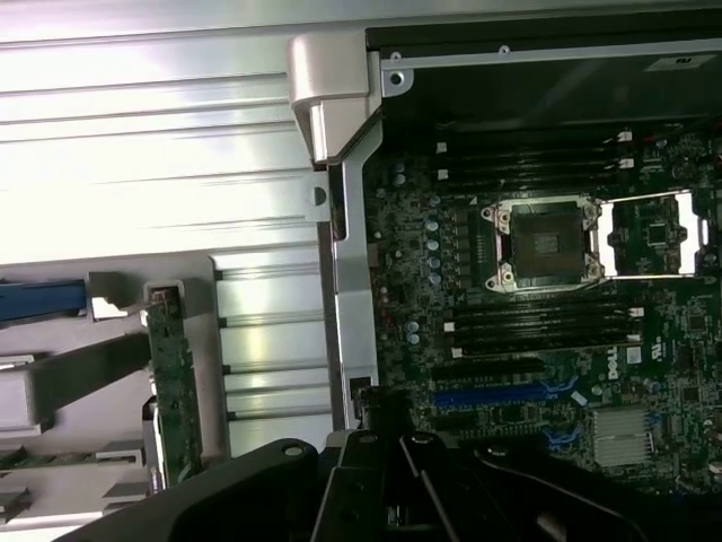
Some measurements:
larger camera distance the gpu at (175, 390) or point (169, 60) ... Point (169, 60)
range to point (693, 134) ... 36 cm
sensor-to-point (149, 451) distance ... 29 cm
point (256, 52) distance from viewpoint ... 36 cm
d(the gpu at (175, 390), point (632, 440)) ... 36 cm
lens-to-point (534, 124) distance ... 34 cm
